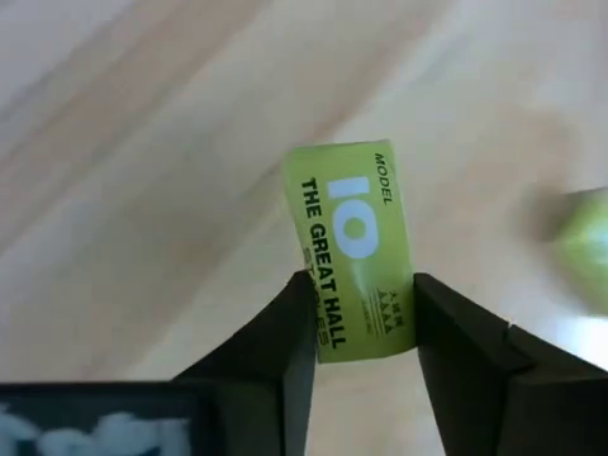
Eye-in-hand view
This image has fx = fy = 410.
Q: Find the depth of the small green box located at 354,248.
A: The camera is 9.5 cm from the small green box located at 354,248.
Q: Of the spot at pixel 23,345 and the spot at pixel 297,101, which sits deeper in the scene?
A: It would be the spot at pixel 297,101.
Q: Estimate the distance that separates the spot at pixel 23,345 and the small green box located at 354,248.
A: Approximately 8.8 cm.
